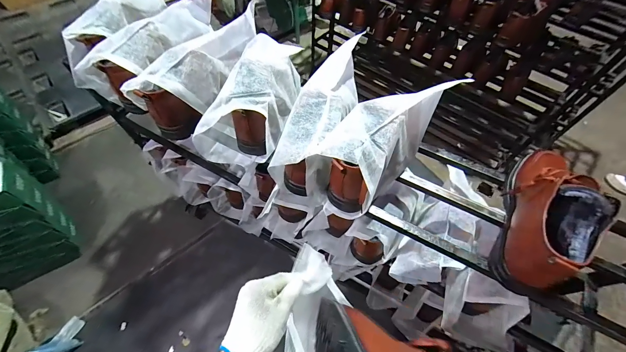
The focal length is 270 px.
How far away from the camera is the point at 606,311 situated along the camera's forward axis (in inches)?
66.13

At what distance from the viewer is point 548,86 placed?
60.27 inches

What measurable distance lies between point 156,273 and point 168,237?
11.01 inches

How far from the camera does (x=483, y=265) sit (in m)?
0.489

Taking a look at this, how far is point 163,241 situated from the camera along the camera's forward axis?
5.712ft

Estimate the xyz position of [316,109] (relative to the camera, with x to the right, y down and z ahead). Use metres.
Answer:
(0.006, -0.116, 0.478)

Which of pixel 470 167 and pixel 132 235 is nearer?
pixel 470 167

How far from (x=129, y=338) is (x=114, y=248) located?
530 millimetres

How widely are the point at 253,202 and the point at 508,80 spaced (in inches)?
57.05

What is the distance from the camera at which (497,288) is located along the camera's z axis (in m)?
0.526

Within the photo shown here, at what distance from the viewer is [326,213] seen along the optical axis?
25.20 inches

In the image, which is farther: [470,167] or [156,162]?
[156,162]

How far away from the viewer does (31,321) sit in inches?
53.39

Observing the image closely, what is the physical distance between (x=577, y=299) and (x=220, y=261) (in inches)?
57.63

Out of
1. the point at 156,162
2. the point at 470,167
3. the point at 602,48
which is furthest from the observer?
the point at 602,48

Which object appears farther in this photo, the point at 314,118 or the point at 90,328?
the point at 90,328

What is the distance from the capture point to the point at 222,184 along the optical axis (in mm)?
931

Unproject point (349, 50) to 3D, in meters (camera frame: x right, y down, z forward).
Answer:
(0.072, -0.252, 0.546)

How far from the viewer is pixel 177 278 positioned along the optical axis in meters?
1.504

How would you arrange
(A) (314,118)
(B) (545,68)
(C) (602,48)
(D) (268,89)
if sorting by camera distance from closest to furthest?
(A) (314,118) < (D) (268,89) < (C) (602,48) < (B) (545,68)

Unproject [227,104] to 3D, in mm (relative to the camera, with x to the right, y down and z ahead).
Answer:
(-163, -136, 520)

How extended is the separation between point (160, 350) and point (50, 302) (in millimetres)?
684

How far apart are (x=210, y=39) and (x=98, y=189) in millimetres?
1728
